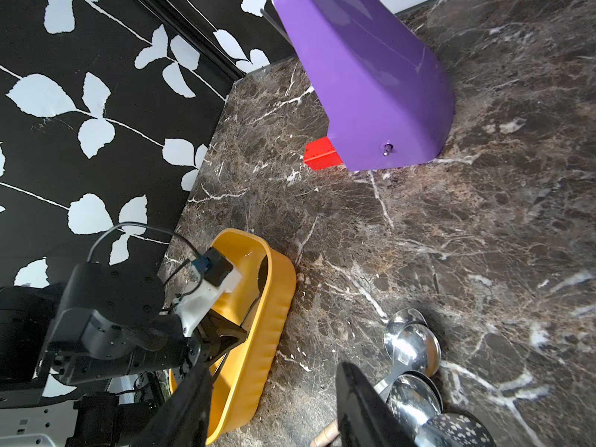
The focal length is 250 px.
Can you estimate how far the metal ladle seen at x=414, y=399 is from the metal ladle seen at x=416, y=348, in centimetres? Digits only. 4.1
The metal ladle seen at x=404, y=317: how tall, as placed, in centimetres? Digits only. 1.8
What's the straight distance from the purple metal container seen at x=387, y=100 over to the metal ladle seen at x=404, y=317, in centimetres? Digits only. 17.6
